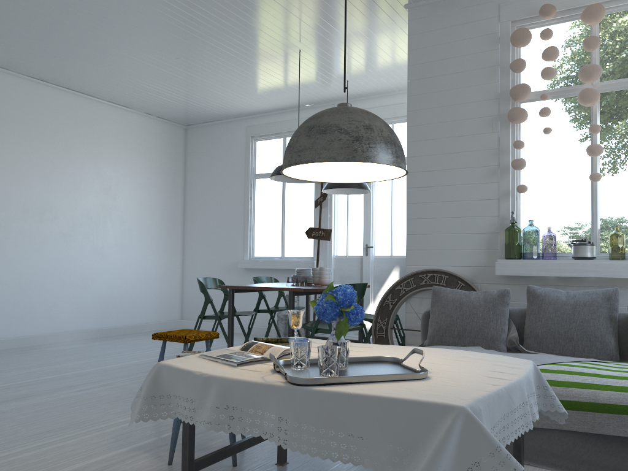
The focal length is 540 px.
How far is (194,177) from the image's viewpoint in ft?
32.3

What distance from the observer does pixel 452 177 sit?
16.3 feet

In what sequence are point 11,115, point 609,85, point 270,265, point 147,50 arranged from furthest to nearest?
1. point 270,265
2. point 11,115
3. point 147,50
4. point 609,85

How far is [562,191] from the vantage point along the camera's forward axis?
4.55m

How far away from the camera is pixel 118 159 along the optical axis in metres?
8.70

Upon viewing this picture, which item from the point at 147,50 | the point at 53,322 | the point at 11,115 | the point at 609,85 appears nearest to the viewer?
the point at 609,85

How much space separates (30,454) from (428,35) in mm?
4663

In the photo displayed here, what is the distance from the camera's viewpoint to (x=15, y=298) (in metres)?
7.26

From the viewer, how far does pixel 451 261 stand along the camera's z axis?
4947 millimetres

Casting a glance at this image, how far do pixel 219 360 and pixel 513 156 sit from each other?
3402 millimetres

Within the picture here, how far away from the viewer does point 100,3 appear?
531 cm

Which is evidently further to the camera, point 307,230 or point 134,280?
point 134,280

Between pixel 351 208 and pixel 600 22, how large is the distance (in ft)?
14.3

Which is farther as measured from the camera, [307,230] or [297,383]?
[307,230]

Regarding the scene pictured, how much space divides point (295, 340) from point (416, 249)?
9.93 ft

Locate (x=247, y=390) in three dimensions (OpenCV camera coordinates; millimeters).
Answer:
(-255, 555, 2080)

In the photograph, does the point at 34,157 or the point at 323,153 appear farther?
the point at 34,157

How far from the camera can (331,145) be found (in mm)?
2298

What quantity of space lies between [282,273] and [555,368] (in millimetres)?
5749

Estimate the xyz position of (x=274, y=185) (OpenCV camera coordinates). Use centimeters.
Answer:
(-65, -99, 898)

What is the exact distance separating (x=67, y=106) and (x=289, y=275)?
163 inches

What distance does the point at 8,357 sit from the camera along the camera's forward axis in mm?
6474

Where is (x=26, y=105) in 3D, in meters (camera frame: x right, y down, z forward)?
(-3.92, -1.90, 7.41)
